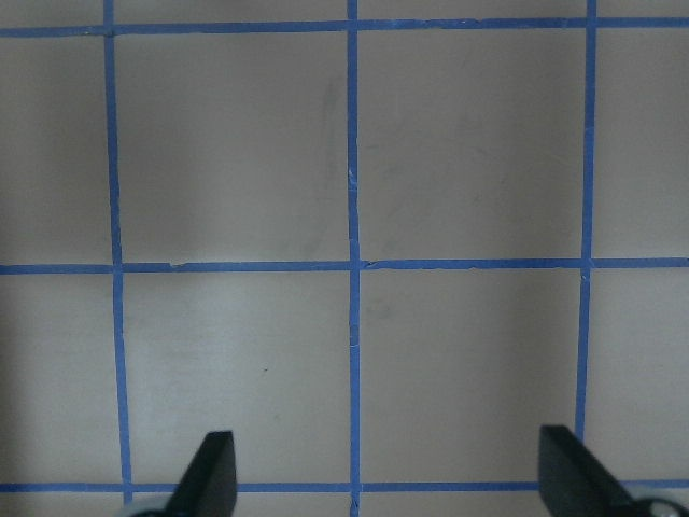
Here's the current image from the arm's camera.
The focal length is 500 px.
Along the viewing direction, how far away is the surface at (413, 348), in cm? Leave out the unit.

52.7

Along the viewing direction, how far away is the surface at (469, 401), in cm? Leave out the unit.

53.2

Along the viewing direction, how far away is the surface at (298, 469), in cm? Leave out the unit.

53.9

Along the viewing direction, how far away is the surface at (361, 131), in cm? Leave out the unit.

50.8

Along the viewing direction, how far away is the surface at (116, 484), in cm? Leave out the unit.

54.3

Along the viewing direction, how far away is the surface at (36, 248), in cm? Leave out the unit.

52.0

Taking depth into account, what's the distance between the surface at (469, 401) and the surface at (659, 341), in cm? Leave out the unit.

20.8

